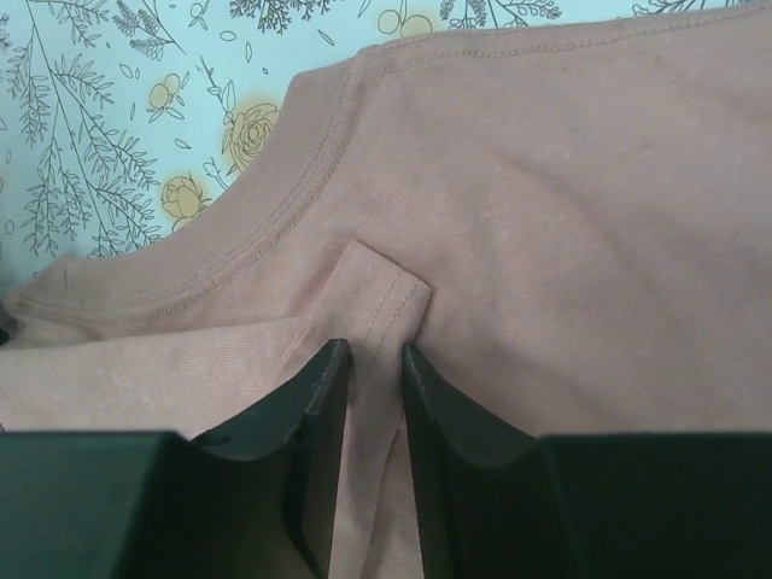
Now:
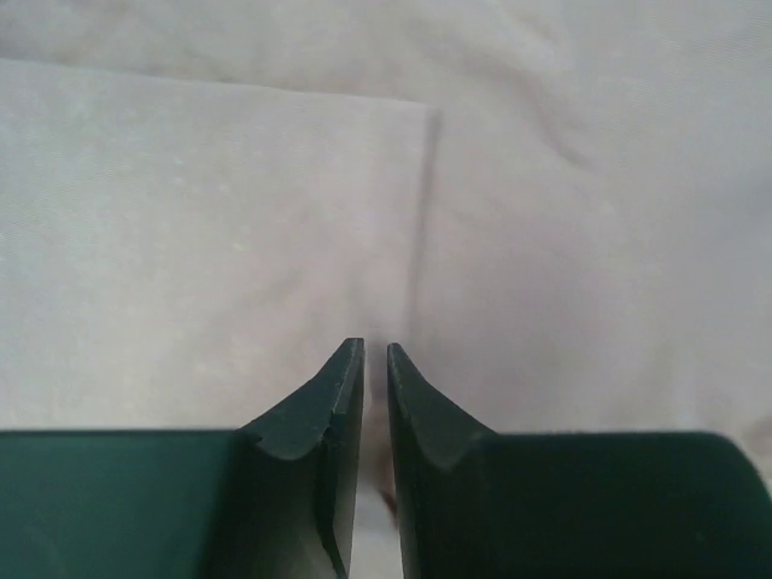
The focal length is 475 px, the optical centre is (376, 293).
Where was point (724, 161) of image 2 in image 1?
out of view
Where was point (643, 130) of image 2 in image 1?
out of view
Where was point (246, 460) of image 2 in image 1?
on the gripper
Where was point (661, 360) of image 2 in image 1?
out of view
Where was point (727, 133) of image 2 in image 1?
out of view
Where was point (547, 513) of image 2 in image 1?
on the gripper
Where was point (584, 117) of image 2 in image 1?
out of view
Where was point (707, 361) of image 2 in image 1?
out of view
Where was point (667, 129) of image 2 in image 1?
out of view
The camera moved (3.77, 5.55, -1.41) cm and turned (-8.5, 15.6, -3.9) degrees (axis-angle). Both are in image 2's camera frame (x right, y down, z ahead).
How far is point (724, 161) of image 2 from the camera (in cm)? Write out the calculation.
In image 1: out of view, so can't triangulate
Depth by eye ≈ 16.0 cm
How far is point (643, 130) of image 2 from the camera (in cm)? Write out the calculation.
In image 1: out of view, so can't triangulate
Depth by eye ≈ 16.0 cm
